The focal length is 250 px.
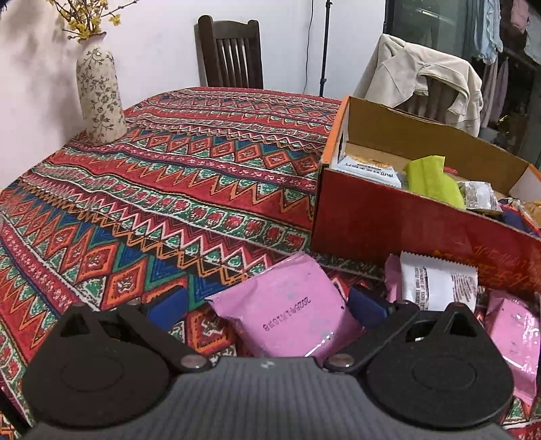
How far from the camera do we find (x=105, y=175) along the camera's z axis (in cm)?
26.0

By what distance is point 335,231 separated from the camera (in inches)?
6.53

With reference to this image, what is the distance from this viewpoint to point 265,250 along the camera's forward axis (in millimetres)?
187

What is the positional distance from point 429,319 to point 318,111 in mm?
453

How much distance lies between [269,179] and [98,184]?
202 mm

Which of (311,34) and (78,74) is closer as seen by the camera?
(78,74)

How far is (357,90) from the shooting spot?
3.167ft

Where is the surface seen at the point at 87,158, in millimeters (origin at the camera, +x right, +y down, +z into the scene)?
(-278, -103, 305)

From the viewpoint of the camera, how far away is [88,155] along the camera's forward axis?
312mm

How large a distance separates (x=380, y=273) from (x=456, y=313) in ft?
0.31

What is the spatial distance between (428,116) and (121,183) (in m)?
1.16

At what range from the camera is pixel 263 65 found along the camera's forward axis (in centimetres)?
104.5

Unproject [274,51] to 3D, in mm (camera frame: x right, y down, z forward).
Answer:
(33, -888, 1074)

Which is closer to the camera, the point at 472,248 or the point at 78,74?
the point at 472,248

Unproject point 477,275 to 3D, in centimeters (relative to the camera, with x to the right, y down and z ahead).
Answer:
(16.0, 3.8, 14.1)

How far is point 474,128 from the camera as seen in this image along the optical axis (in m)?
0.77

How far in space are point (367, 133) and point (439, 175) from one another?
0.15 m

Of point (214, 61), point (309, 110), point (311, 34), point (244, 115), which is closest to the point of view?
point (244, 115)

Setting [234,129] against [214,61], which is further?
[214,61]

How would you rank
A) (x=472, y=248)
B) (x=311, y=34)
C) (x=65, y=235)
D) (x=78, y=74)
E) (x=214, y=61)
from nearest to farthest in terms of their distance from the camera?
(x=472, y=248), (x=65, y=235), (x=78, y=74), (x=214, y=61), (x=311, y=34)

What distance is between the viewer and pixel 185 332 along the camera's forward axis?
0.447ft

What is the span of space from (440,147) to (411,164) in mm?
118

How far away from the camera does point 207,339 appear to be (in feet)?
0.44
